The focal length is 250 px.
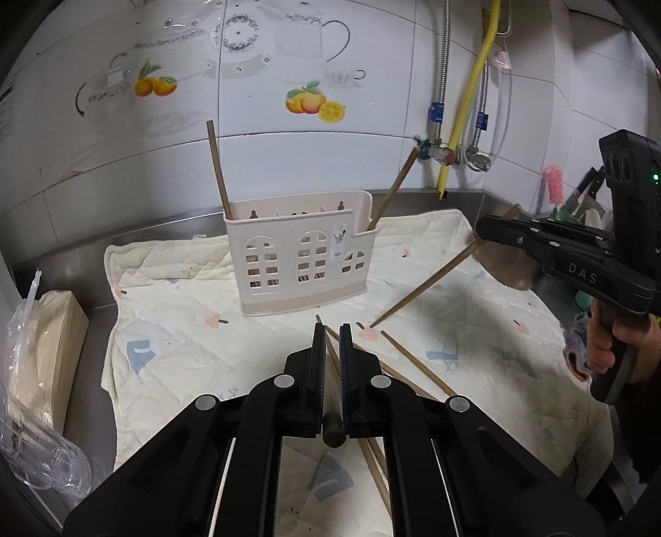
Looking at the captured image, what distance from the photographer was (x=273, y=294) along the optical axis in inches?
12.70

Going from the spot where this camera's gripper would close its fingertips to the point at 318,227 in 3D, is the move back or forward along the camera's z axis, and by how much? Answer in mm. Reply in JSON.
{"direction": "forward", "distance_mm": 157}

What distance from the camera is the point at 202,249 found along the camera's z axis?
33.1 centimetres

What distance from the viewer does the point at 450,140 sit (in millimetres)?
461

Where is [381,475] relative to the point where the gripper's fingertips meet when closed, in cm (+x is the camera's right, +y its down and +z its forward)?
(4.4, 15.7, 4.2)

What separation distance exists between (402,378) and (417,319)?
107 mm

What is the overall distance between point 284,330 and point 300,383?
0.807 ft

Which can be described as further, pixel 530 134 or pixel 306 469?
pixel 530 134

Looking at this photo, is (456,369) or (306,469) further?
(456,369)

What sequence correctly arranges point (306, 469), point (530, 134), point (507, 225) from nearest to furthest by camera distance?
1. point (507, 225)
2. point (306, 469)
3. point (530, 134)

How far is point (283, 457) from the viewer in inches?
7.26

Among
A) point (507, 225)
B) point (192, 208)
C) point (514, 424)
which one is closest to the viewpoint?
point (507, 225)

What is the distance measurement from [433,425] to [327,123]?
1.340 ft

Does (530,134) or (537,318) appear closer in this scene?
(537,318)

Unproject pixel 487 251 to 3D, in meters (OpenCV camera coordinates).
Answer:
(0.316, -0.032, 0.453)

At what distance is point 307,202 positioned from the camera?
0.34 meters

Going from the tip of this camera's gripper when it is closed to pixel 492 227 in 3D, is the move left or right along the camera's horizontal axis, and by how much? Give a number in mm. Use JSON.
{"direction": "right", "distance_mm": 122}

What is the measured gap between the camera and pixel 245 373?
25.7 centimetres

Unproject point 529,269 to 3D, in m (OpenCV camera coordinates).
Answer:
(0.383, 0.006, 0.389)

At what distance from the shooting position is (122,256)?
0.27 metres

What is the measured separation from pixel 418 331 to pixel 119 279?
0.45 m

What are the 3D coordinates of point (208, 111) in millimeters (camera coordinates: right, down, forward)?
(-172, -216, 274)

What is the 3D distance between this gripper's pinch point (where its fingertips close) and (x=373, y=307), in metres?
0.24

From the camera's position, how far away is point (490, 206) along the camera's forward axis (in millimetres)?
581

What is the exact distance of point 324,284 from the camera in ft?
1.13

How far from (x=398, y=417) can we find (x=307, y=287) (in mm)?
280

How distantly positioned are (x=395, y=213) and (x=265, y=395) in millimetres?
467
